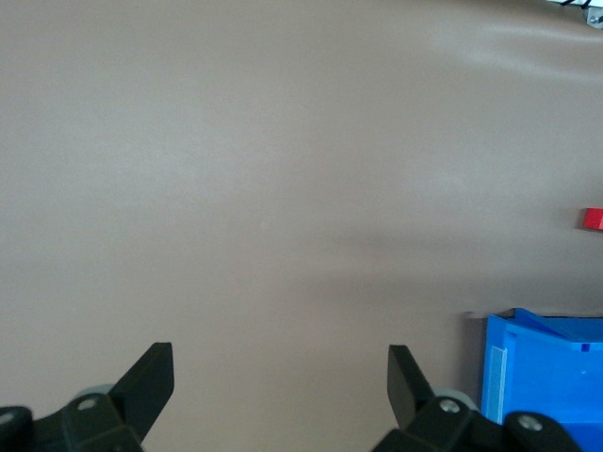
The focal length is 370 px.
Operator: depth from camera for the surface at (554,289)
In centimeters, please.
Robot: 65.2
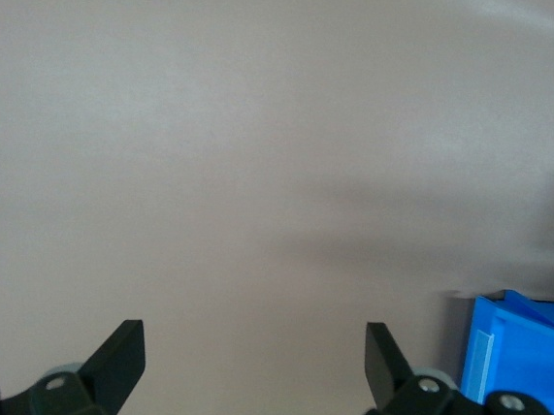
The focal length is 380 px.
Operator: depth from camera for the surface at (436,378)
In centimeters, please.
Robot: 10.8
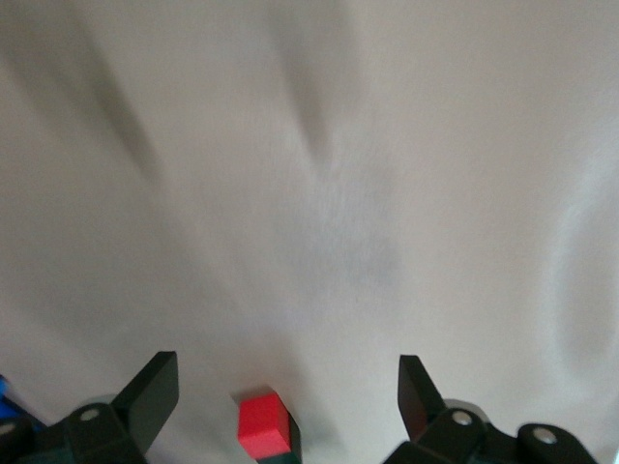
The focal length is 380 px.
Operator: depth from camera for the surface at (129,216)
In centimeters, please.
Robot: 21.3
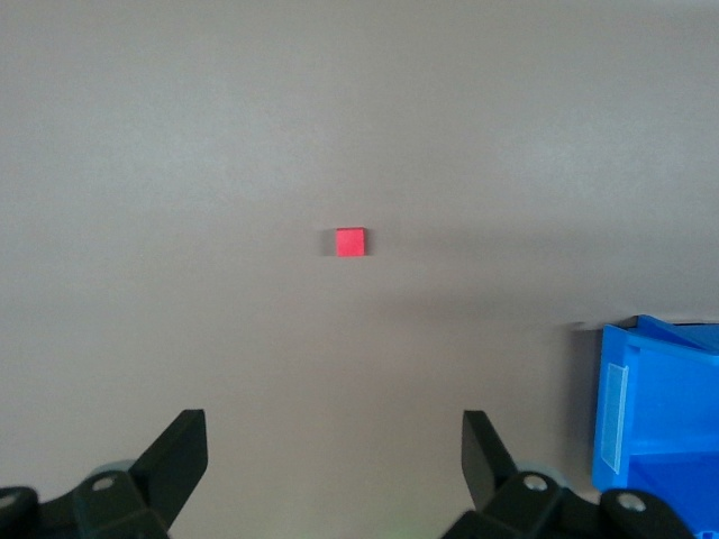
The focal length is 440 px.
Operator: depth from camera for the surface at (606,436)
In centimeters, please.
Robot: 60.7
